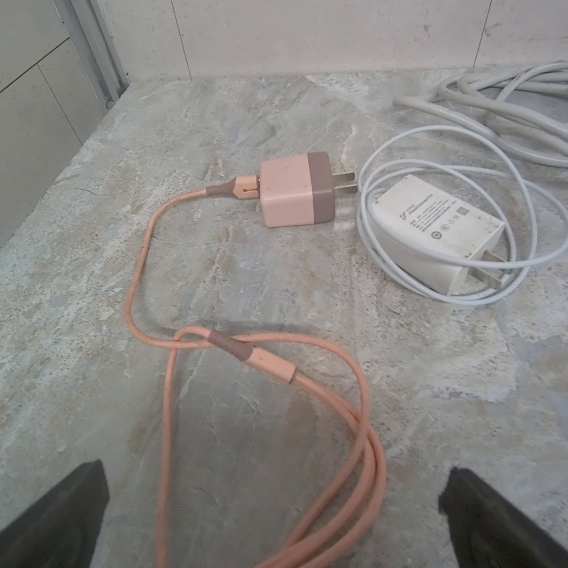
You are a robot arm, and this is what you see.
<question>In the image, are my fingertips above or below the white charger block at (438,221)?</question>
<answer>Below</answer>
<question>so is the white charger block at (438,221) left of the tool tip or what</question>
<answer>Nope</answer>
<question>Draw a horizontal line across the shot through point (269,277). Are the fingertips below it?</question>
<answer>Yep</answer>
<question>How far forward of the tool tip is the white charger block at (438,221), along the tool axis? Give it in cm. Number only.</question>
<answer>12.2</answer>
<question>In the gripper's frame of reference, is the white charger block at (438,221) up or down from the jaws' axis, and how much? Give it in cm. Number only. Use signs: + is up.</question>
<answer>2.3</answer>
